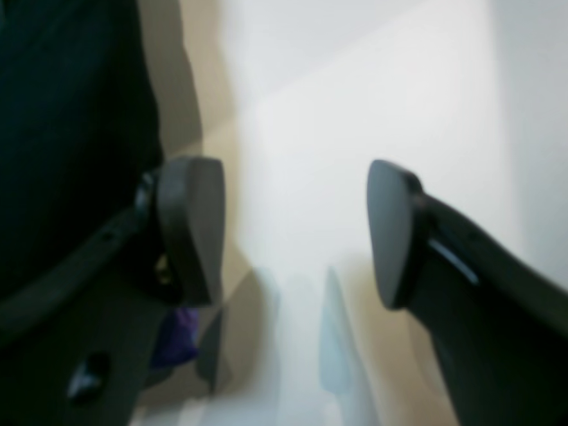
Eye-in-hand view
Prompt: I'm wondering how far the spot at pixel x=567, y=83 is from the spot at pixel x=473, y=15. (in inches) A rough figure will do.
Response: Approximately 2 in.

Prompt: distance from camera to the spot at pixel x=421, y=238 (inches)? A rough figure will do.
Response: That's 3 in.

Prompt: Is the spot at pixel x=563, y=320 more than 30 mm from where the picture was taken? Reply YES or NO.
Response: YES

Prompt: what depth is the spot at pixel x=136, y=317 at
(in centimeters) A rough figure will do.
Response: That's 8 cm.

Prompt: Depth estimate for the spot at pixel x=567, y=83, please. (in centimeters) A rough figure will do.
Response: About 16 cm.

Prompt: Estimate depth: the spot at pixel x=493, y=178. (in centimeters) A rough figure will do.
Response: Maybe 15 cm.

